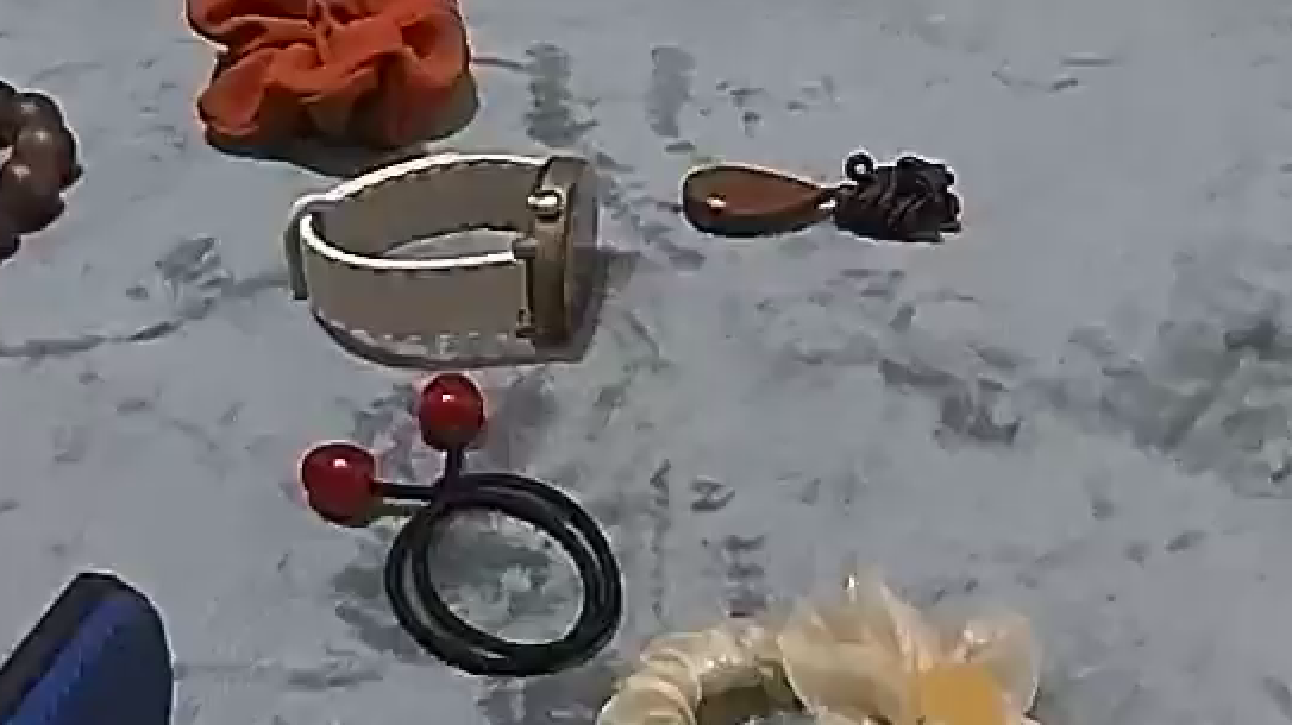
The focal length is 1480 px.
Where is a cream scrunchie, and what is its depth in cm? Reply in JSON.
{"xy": [902, 695], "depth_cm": 24.1}
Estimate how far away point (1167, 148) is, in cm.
45.9
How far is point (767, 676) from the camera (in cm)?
25.8
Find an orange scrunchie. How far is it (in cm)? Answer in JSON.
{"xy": [360, 62], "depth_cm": 39.1}
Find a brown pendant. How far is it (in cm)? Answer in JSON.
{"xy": [743, 200], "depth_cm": 40.3}
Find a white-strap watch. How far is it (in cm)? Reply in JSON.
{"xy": [374, 276], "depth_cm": 33.3}
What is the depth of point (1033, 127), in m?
0.465
